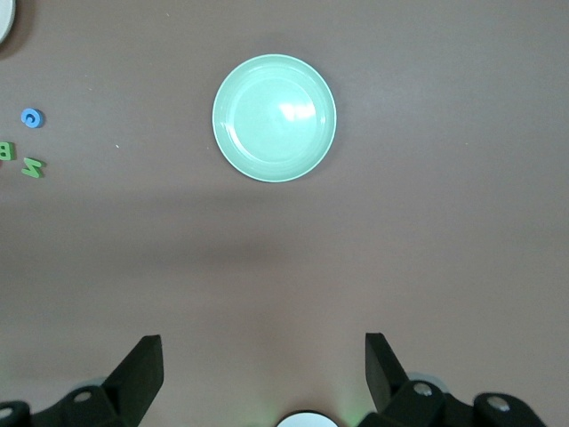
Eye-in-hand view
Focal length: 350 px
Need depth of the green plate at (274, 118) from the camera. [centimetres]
57 centimetres.
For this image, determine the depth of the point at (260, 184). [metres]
0.60 metres.
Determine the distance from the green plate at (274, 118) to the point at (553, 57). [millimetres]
447 millimetres.
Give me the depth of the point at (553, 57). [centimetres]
53 centimetres.
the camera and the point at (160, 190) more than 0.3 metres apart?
Yes.
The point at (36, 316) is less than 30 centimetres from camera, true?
No.
